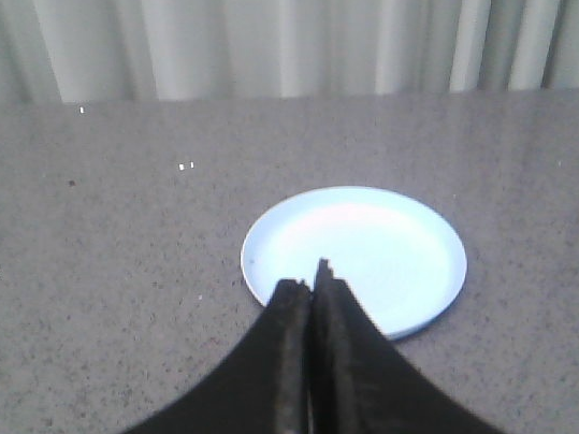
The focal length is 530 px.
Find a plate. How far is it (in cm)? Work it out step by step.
Location: (395, 251)
Edge pixels: (250, 227), (462, 283)
Size in the image = √((462 − 250)² + (283 − 227)²) = 219 px
True size ≈ 18.4 cm
Distance = focal length × true size ÷ size in the image = 530 × 18.4 ÷ 219 = 44.5 cm
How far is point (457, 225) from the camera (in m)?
0.492
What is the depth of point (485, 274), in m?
0.439
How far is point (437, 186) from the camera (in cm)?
54.3
